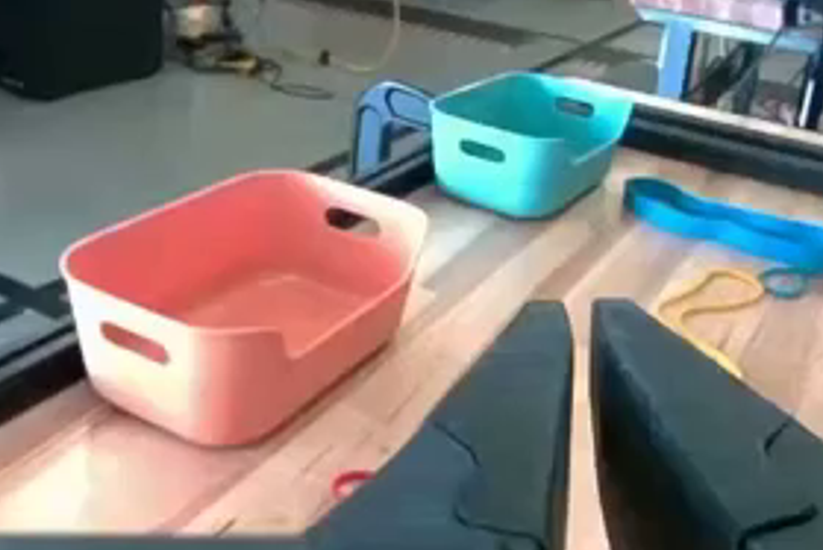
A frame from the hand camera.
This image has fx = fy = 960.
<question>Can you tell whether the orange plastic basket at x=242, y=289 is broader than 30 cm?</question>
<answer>nope</answer>
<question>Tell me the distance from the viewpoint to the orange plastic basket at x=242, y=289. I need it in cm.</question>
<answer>Estimated at 47.5 cm.</answer>
